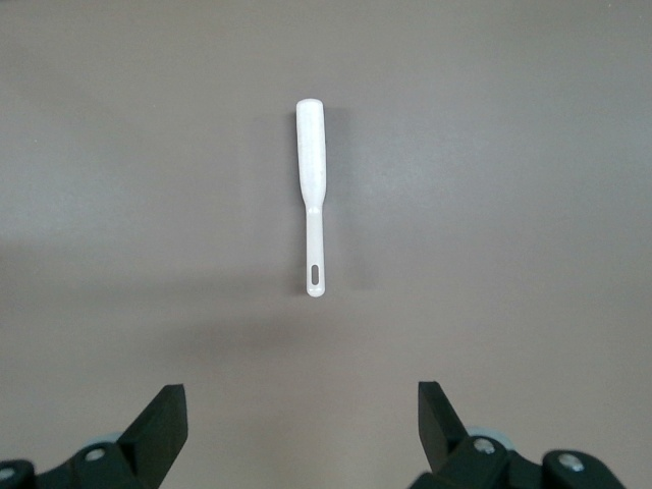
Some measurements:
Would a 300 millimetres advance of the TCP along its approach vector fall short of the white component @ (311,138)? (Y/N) Y
